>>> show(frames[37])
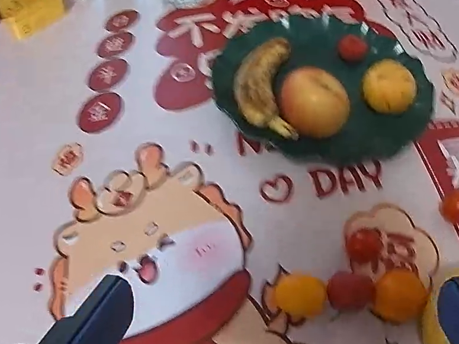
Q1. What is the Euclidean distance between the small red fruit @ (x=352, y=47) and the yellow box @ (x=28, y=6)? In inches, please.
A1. My estimate is 19.9in.

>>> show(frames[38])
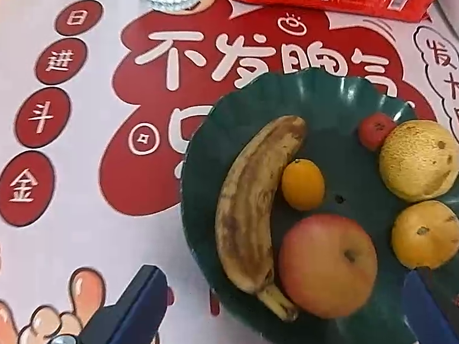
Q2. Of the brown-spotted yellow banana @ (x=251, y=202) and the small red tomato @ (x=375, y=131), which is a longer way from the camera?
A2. The small red tomato sits farther back.

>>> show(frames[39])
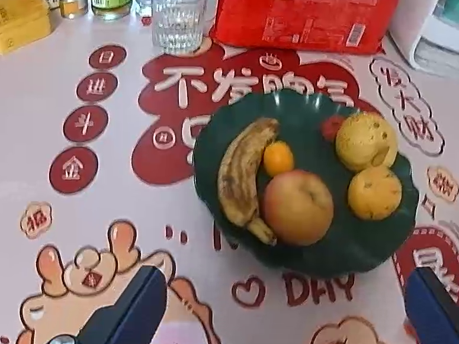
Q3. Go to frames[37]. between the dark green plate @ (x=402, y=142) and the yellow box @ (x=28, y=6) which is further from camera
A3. It's the yellow box.

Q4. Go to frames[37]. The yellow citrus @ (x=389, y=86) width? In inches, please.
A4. About 2.2in.

